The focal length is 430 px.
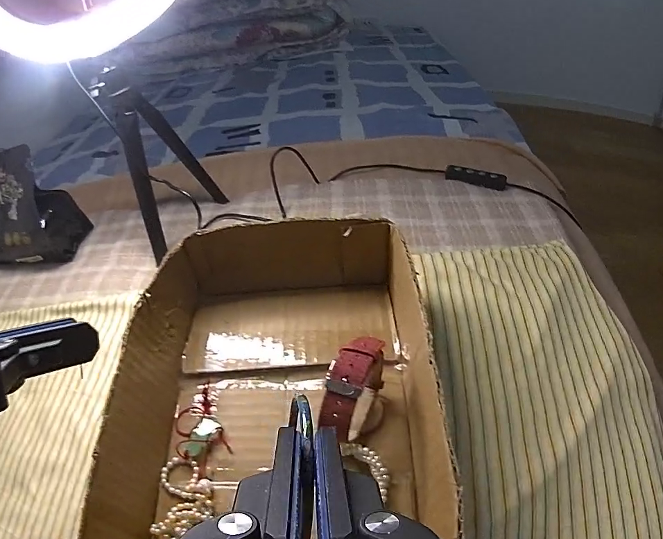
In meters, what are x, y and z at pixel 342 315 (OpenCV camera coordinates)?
(0.008, 0.034, 0.313)

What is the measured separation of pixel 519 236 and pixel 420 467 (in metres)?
0.254

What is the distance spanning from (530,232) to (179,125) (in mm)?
631

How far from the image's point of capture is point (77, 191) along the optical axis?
0.559 m

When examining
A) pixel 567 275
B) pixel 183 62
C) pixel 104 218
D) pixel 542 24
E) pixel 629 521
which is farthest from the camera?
pixel 542 24

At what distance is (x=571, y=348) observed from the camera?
0.274 metres

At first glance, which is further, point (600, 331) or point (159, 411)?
point (600, 331)

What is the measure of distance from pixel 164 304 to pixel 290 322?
0.306 feet

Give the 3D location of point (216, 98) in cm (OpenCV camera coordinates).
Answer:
(-23.5, -36.8, 83.0)

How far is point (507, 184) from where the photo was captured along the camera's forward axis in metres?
0.443

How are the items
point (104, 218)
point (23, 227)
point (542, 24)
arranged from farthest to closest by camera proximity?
point (542, 24) → point (104, 218) → point (23, 227)

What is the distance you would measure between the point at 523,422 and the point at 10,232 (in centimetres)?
54.3

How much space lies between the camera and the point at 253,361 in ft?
0.947

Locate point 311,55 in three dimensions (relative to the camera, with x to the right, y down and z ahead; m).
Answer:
(-0.045, -0.553, 1.004)

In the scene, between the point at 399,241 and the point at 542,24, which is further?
the point at 542,24

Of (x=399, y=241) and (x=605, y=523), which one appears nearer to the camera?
(x=605, y=523)

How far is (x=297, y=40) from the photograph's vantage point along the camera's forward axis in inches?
39.13

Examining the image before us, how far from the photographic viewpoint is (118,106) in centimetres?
35.1

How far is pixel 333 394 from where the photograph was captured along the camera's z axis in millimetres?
211

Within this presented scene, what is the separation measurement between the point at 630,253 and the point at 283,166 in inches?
34.30

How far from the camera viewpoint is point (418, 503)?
204mm

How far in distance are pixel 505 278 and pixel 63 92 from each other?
1159mm

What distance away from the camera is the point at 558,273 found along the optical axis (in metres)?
0.326
